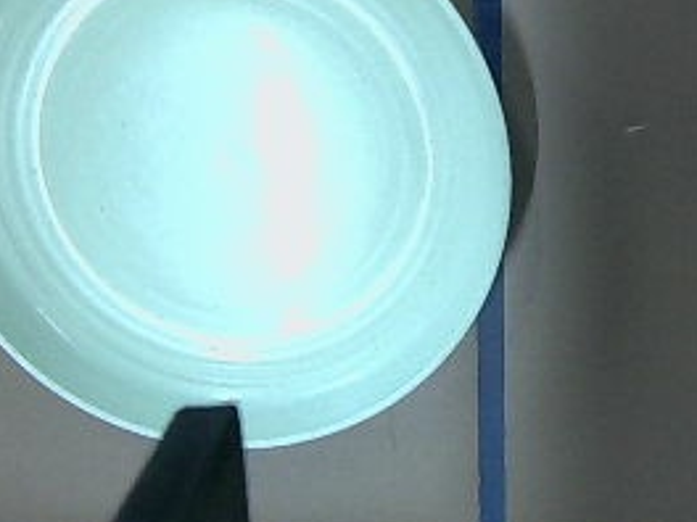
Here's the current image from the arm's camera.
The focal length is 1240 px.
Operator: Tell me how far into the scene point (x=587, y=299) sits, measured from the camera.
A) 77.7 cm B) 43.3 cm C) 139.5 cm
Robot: B)
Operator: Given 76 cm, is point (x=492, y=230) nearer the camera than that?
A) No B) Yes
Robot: B)
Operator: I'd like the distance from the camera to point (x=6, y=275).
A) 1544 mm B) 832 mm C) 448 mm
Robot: C)
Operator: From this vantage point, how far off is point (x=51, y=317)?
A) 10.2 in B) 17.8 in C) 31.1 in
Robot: B)
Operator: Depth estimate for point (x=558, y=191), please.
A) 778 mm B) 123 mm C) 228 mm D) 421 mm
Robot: D)
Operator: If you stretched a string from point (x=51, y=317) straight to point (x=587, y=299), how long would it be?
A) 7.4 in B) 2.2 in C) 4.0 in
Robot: A)
